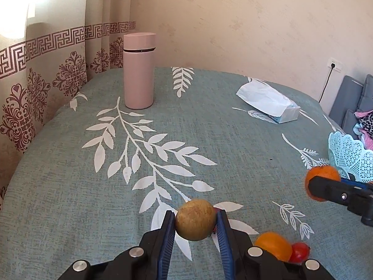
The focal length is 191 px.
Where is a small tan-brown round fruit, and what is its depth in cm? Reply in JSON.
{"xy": [194, 223], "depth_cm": 11.0}
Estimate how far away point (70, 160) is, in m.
0.236
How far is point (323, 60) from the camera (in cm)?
108.0
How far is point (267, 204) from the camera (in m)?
0.248
